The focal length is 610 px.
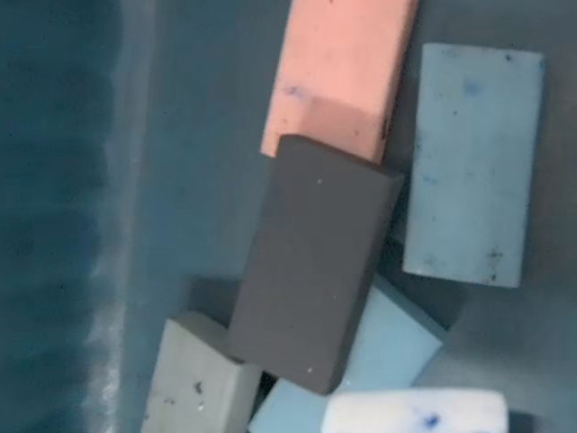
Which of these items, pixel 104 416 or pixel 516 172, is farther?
pixel 104 416

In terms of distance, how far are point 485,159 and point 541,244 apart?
0.076 ft

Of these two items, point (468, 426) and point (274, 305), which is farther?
point (274, 305)

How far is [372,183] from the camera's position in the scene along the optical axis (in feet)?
0.388

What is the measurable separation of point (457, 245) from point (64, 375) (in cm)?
10.1

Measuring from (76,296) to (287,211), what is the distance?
6.3 centimetres

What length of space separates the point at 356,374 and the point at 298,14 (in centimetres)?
7.3

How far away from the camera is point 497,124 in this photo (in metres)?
0.116

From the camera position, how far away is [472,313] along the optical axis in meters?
0.132

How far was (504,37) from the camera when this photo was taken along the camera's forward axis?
0.122 m

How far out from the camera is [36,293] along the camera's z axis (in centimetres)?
15.2

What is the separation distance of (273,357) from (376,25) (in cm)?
6.7

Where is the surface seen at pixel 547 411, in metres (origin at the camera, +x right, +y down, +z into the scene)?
(0.058, 0.041, 0.127)

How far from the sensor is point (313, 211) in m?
0.123

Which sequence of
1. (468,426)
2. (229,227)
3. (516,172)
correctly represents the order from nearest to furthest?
1. (468,426)
2. (516,172)
3. (229,227)

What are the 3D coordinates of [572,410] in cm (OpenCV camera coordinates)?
(6.3, 4.1, 12.5)

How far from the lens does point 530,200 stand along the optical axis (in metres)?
0.117

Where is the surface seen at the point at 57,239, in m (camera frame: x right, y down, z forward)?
(-0.050, 0.005, 0.154)

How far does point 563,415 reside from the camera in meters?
0.126

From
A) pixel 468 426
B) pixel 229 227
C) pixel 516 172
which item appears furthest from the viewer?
pixel 229 227

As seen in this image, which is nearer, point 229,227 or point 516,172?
point 516,172

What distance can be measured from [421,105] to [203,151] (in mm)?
55

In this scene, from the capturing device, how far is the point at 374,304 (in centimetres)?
13.0
